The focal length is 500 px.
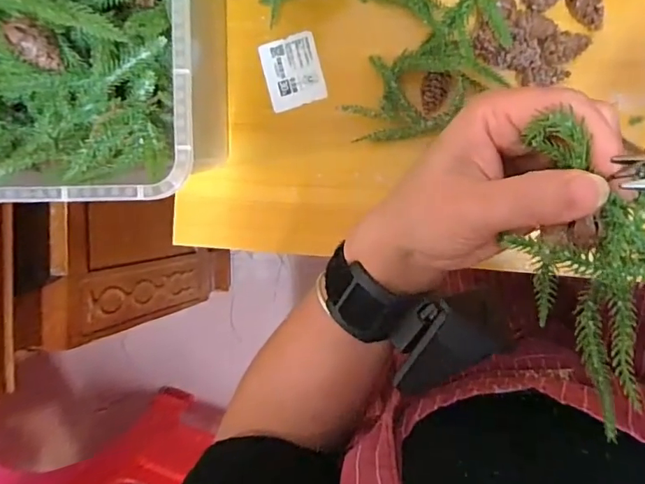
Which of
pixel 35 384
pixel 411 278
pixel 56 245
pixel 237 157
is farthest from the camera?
pixel 35 384

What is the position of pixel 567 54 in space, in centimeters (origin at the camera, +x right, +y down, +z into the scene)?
(18.1, -13.8, 33.3)

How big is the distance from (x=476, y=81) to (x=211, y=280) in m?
0.687

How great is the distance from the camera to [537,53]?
34.2cm

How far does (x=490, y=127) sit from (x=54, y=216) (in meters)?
0.577

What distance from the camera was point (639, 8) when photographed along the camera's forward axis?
33.1 cm

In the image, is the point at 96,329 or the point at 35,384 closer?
the point at 96,329

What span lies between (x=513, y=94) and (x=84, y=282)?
2.040 ft

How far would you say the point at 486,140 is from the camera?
0.190 m

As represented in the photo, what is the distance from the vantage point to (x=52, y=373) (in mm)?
1239

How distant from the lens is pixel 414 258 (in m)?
0.235

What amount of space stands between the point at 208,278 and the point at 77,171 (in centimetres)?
61.8

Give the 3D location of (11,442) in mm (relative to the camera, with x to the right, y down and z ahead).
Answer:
(-640, 418, 1202)

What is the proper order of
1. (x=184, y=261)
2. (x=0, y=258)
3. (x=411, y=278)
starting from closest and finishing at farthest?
(x=411, y=278)
(x=0, y=258)
(x=184, y=261)

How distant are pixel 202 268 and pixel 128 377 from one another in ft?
1.260

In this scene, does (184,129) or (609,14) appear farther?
(609,14)

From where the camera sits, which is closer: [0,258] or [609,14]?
[609,14]

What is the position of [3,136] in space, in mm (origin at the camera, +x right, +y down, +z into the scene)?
(-218, -76, 386)

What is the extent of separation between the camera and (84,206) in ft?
2.169

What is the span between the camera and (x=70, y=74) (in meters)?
0.345

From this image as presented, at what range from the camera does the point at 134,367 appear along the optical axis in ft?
3.751

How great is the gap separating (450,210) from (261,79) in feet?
0.963

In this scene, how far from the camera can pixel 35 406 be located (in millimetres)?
1245
